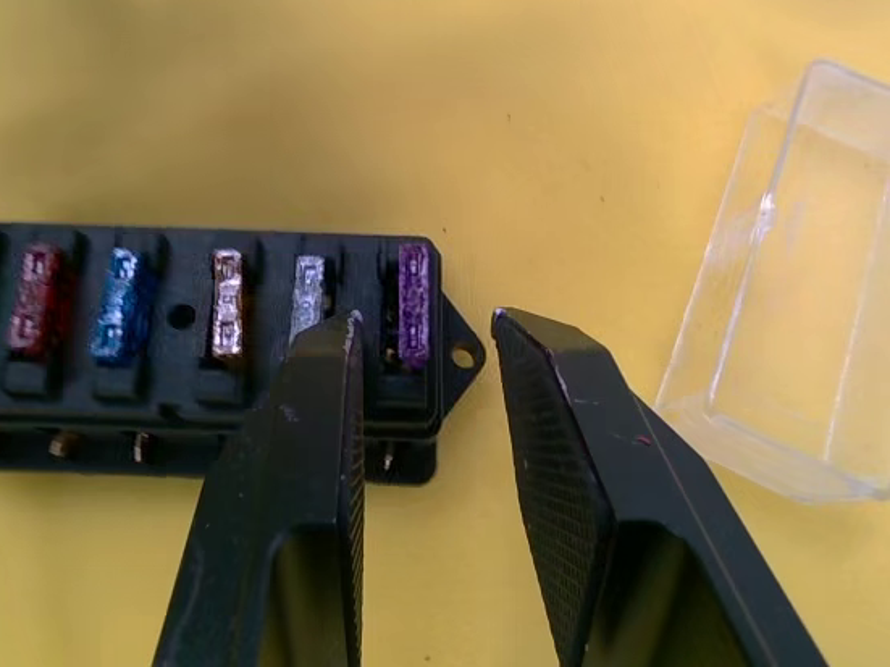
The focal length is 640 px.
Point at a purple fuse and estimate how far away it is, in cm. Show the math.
Location: (414, 259)
Edge pixels: (413, 243), (413, 367)
Size in pixels = 367 - 243 = 124 px
True size ≈ 2.3 cm
Distance from the camera = focal length * true size / size in pixels = 640 * 2.3 / 124 = 11.9 cm
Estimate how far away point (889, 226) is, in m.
0.14
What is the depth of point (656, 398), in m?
0.13
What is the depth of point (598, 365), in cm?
7.4
